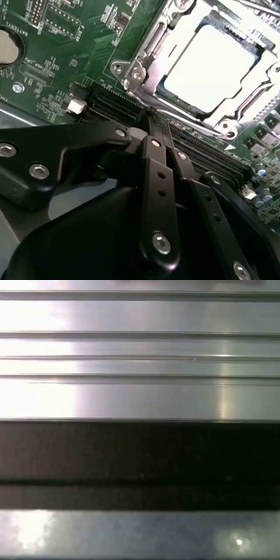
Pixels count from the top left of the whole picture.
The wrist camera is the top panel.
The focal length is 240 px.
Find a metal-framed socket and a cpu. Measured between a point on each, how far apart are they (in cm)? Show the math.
Metal-framed socket: pixel (145, 60), depth ≈ 14.4 cm
Cpu: pixel (208, 68), depth ≈ 14.2 cm
Offset in the image plane ≈ 3.8 cm
Depth offset = 14.4 - 14.2 = 0.2 cm
Distance = sqrt(offset in the image plane^2 + depth offset^2) = sqrt(3.8^2 + 0.2^2) = 3.8 cm
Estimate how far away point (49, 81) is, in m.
0.160
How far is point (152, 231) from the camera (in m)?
0.067
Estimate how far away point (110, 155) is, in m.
0.108
